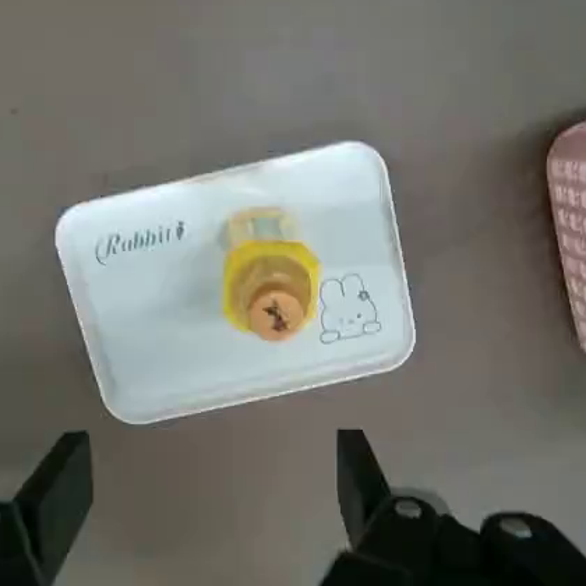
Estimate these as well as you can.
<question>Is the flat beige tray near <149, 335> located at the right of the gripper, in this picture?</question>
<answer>no</answer>
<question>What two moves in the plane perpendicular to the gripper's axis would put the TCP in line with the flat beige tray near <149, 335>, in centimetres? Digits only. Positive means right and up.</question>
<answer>(-8.6, -6.5)</answer>
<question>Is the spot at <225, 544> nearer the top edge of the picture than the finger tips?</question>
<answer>no</answer>
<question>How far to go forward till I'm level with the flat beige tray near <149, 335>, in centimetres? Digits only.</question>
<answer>35.4</answer>
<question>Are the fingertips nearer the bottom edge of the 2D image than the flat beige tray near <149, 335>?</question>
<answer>yes</answer>
